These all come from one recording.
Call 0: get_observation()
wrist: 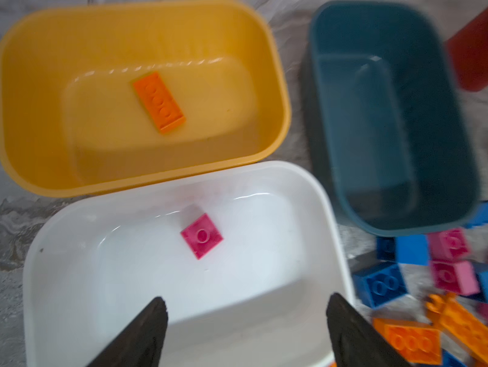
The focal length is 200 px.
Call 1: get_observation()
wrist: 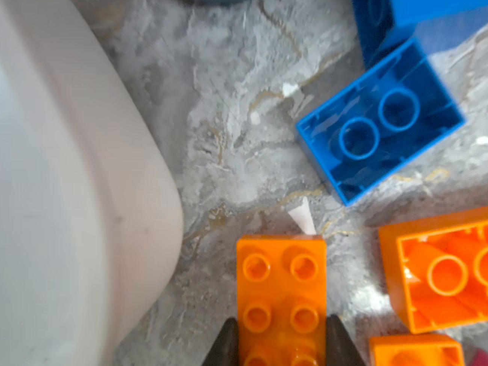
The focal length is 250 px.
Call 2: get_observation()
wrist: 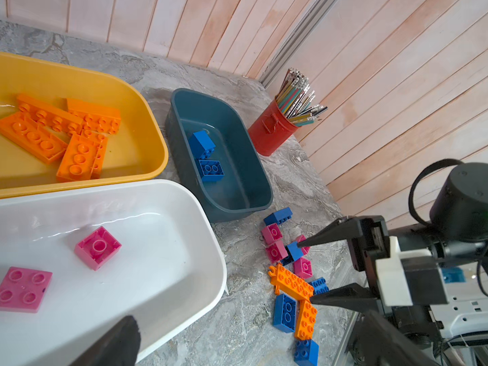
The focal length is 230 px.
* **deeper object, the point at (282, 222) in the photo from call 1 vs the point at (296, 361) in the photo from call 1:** the point at (282, 222) in the photo from call 1
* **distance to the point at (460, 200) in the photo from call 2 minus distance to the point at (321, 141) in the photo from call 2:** -24.1 inches
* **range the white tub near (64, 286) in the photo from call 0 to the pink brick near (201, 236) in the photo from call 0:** 4.7 inches
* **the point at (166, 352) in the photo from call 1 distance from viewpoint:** 4.7 inches
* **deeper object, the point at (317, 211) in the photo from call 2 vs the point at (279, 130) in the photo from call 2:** the point at (317, 211) in the photo from call 2
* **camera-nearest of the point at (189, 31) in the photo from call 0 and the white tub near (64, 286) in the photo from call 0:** the white tub near (64, 286) in the photo from call 0
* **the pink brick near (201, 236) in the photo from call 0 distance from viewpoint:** 8.2 inches
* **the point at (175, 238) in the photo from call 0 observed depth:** 8.8 inches
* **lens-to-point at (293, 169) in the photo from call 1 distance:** 4.2 inches
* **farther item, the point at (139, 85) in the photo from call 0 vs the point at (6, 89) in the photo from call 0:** the point at (139, 85) in the photo from call 0
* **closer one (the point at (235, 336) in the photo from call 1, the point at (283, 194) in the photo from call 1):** the point at (235, 336) in the photo from call 1
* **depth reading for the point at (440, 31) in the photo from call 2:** 23.4 inches
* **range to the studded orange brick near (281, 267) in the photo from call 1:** 3.4 inches
